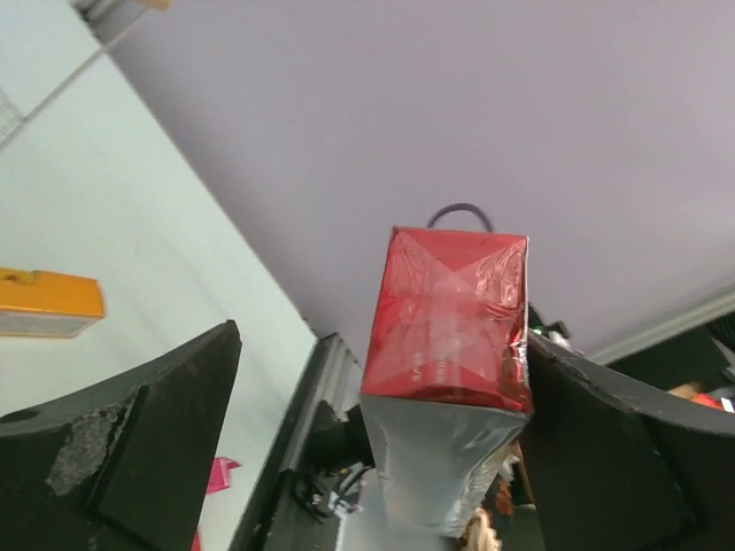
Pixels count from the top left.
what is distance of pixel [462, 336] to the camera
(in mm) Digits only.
100

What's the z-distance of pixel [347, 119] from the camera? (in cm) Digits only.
79.5

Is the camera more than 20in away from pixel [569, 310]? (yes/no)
yes

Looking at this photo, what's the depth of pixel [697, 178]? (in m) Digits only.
0.778

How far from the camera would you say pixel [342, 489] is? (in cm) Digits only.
67.1

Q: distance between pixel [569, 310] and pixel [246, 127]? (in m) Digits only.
0.710

